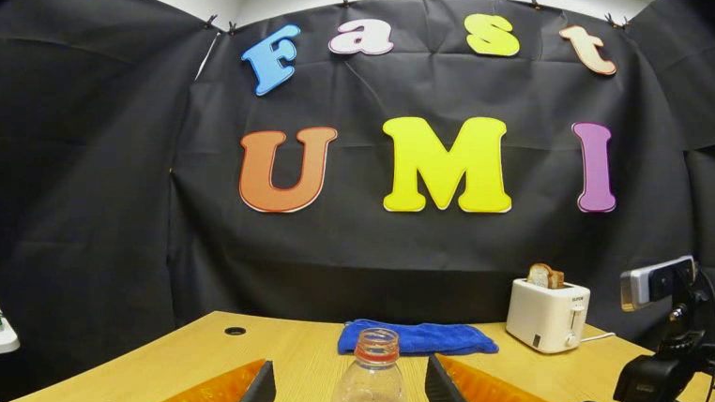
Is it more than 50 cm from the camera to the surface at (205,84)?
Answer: Yes.
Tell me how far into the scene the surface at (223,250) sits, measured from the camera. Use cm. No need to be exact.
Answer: 81 cm.
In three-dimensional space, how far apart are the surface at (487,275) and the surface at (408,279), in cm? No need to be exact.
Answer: 21 cm.
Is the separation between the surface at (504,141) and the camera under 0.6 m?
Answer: No.
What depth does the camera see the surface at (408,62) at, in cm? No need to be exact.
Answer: 87 cm.
